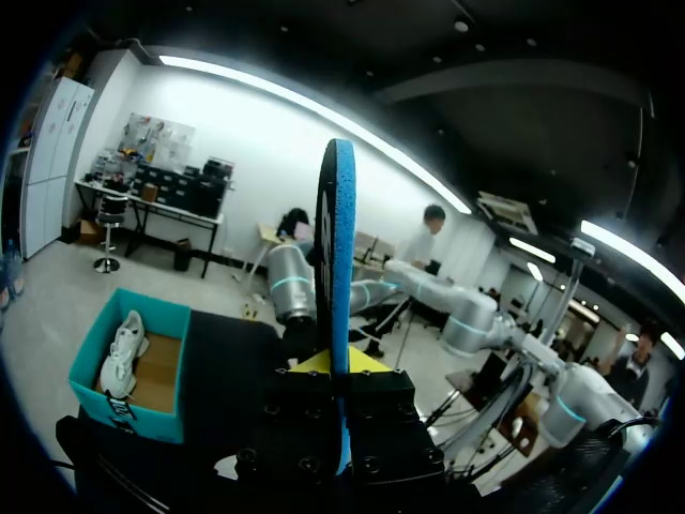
The spot at pixel (442,104) has a depth from the camera of 226 cm.
The spot at pixel (233,238) has a depth from the camera of 283 cm.
The spot at pixel (425,357) has a depth from the camera of 294 cm.
The spot at pixel (169,245) has a depth from the camera of 243 cm.
The spot at pixel (166,291) has a depth from the camera of 179 cm.
